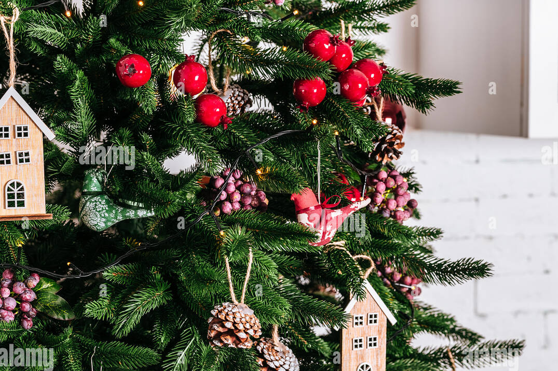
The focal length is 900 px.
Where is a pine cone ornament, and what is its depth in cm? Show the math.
Pixel: (233, 326)
Edge pixels: (208, 325), (260, 327)
Apparent size = √((260 - 208)² + (327 - 325)²) = 52 px
Physical size ≈ 5.2 cm
Distance from the camera = focal length × physical size / apparent size = 900 × 5.2 / 52 = 90.0 cm
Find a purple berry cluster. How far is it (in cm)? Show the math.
Pixel: (234, 194)
Edge pixels: (204, 190), (269, 200)
Apparent size = √((269 - 204)² + (200 - 190)²) = 66 px
Physical size ≈ 7.0 cm
Distance from the camera = focal length × physical size / apparent size = 900 × 7.0 / 66 = 95.5 cm
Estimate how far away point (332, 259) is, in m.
1.01
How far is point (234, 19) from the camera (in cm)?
94.1
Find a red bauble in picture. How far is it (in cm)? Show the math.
Pixel: (190, 76)
Edge pixels: (188, 55), (192, 96)
Apparent size = √((192 - 188)² + (96 - 55)²) = 41 px
Physical size ≈ 4.2 cm
Distance from the camera = focal length × physical size / apparent size = 900 × 4.2 / 41 = 92.2 cm
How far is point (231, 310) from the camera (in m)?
0.91
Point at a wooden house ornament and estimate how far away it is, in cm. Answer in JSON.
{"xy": [366, 340], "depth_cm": 102.0}
